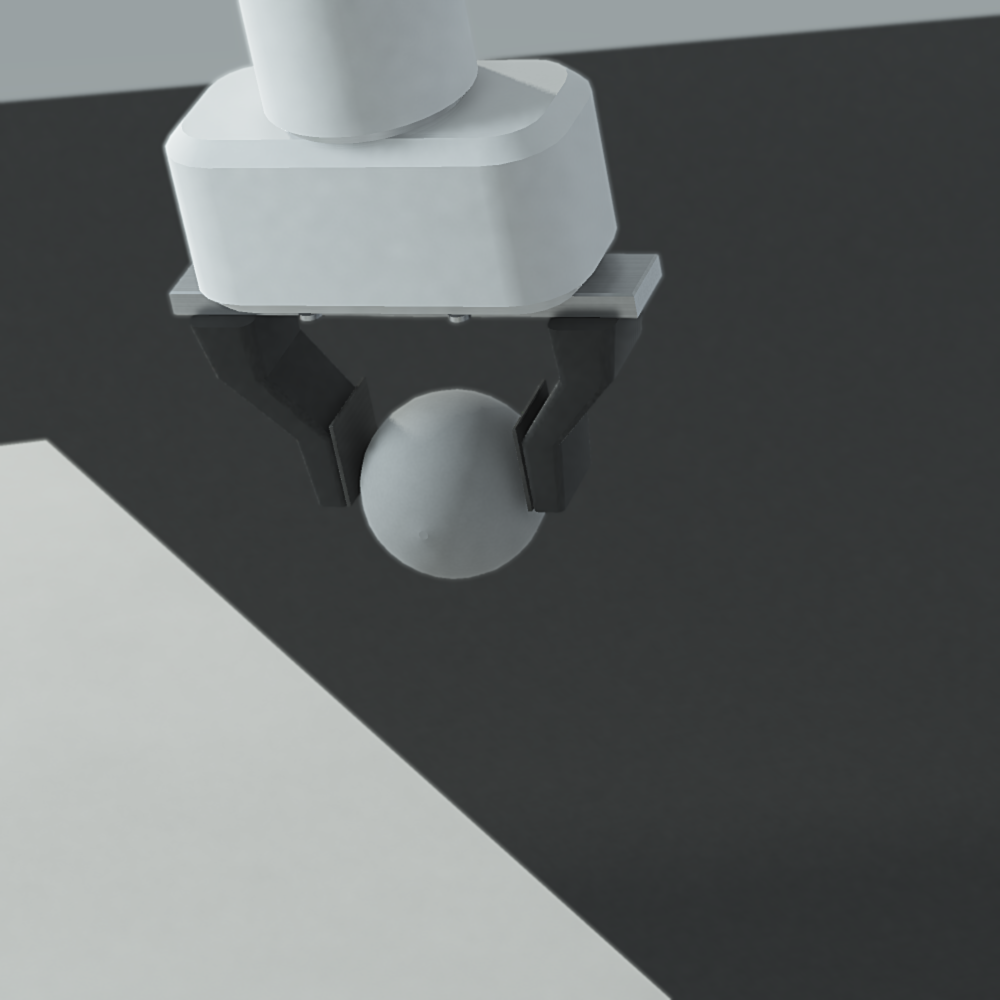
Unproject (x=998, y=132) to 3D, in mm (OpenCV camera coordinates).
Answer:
(682, -503, 5740)

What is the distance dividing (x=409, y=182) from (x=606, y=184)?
47 mm

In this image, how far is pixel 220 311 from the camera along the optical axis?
90.5 centimetres

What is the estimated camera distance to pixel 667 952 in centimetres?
325.9

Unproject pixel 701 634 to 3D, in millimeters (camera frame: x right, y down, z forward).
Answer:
(188, 125, 3911)

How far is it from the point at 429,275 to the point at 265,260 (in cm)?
3.6

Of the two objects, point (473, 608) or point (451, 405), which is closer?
point (451, 405)

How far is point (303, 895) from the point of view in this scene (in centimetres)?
116.0

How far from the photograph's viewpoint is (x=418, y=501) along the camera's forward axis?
0.902m

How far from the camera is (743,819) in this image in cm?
350.6

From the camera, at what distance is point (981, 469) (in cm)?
438.0

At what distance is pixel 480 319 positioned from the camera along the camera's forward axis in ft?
15.931

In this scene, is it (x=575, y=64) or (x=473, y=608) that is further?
(x=575, y=64)

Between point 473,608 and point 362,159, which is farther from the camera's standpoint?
point 473,608

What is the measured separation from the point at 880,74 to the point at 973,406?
5.098ft

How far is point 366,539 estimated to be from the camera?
4139 mm

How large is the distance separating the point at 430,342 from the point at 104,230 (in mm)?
604

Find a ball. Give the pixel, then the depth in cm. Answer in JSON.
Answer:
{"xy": [448, 485], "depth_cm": 90.0}
